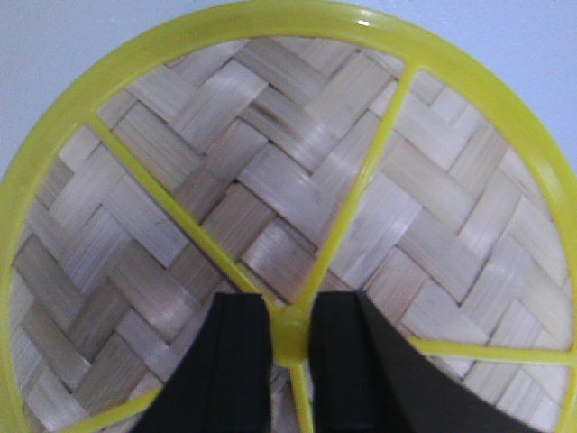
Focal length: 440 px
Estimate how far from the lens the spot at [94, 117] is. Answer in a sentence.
From the lens, the spot at [94, 117] is about 149 millimetres away.

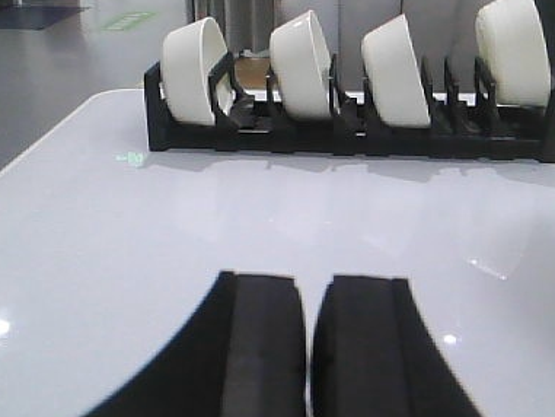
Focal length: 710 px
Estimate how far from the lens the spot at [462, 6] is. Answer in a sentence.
From the lens, the spot at [462, 6] is about 1414 millimetres away.

